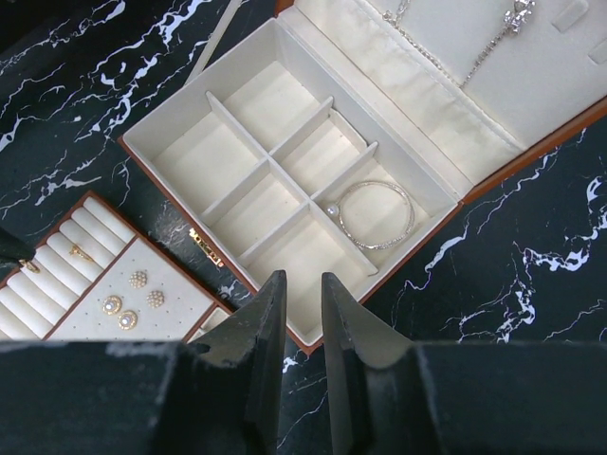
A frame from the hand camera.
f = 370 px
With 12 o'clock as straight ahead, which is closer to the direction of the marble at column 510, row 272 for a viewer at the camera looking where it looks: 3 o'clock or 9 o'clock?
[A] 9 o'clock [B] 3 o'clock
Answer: B
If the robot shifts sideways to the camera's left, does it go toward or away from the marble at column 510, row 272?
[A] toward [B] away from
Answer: B
